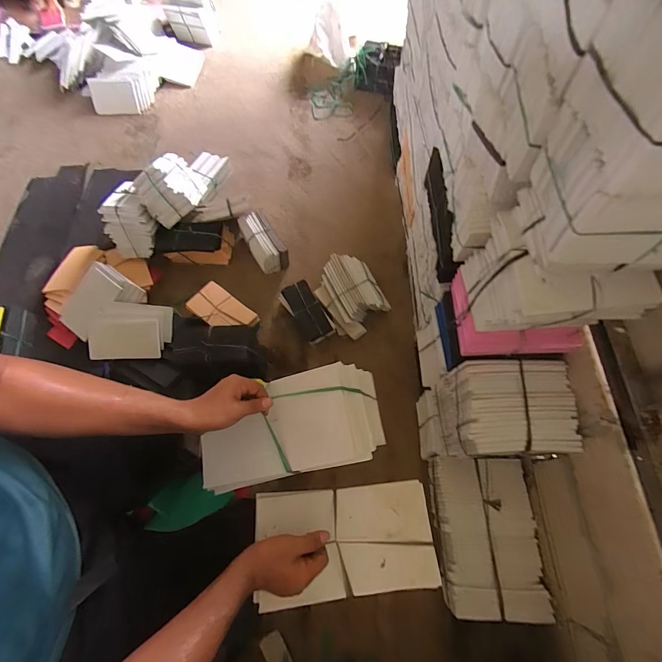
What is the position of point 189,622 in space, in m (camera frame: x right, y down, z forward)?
(-0.169, 0.346, 0.414)

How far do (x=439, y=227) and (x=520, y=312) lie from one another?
52.0 cm

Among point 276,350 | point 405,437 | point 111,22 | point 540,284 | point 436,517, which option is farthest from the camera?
point 111,22

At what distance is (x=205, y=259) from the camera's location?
1.609 metres

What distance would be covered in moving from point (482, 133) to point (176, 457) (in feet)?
4.200

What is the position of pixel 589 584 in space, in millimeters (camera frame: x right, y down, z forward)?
(671, 656, 902)

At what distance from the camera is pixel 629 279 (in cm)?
70.2

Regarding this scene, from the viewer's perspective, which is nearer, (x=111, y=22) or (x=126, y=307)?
(x=126, y=307)

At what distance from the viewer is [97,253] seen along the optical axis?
61.80 inches

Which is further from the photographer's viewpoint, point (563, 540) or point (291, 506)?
point (563, 540)

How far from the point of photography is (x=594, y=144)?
523 millimetres

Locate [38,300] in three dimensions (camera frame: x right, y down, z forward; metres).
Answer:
(-1.261, -0.131, 1.503)

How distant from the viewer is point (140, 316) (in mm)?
1416

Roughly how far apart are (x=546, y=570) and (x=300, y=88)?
2541 millimetres

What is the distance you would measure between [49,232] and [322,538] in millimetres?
1895

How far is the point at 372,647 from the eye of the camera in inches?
44.14

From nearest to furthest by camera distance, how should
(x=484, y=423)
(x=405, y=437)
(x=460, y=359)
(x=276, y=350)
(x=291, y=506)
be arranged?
1. (x=291, y=506)
2. (x=484, y=423)
3. (x=460, y=359)
4. (x=405, y=437)
5. (x=276, y=350)

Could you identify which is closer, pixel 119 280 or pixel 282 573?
pixel 282 573

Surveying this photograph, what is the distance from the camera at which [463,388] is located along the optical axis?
3.206ft

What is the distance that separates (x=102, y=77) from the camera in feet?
6.283

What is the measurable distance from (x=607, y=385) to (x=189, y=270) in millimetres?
1592

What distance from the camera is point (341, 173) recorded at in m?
1.918

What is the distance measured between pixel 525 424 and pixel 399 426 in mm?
582
